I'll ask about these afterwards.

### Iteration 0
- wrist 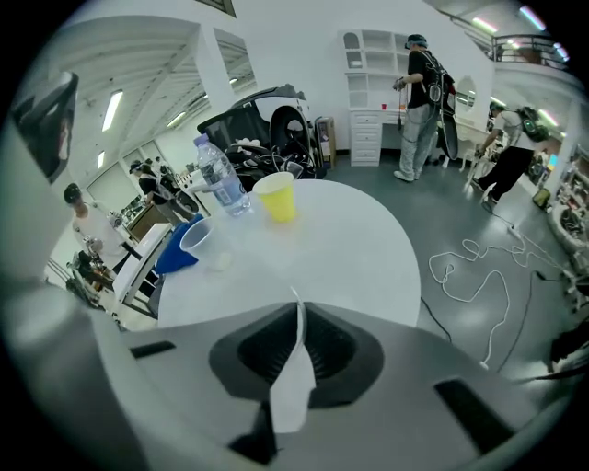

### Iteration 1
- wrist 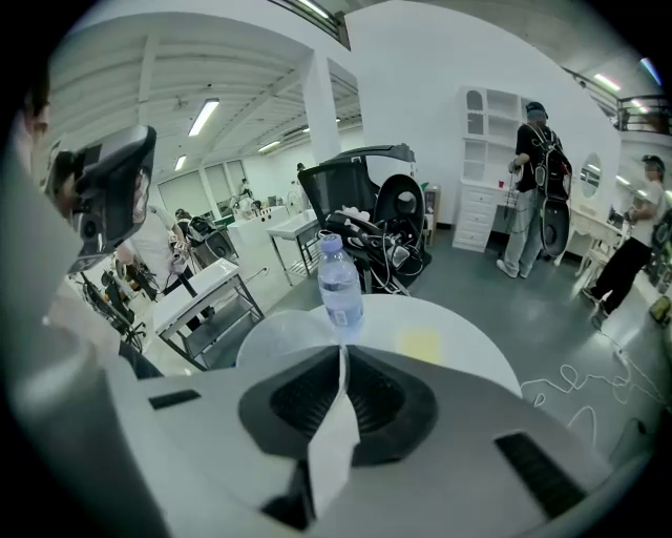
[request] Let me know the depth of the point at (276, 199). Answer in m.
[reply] The point at (276, 199) sits about 4.85 metres away.
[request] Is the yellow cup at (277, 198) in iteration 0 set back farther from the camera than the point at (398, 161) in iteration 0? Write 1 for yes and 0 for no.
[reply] 0
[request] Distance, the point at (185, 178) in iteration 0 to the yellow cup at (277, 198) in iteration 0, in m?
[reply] Somewhere around 4.20 metres.
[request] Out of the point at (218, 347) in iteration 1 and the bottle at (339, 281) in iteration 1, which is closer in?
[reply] It's the bottle at (339, 281) in iteration 1.
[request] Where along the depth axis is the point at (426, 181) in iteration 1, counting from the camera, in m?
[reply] The camera is 1.83 metres from the point at (426, 181) in iteration 1.
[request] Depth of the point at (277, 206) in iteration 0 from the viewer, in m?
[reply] Somewhere near 0.23 metres.
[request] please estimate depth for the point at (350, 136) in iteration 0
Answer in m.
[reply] I'd estimate 1.59 metres.
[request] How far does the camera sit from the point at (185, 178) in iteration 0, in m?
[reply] Depth: 2.85 metres.
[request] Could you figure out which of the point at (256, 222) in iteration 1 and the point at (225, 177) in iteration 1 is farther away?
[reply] The point at (225, 177) in iteration 1 is farther.
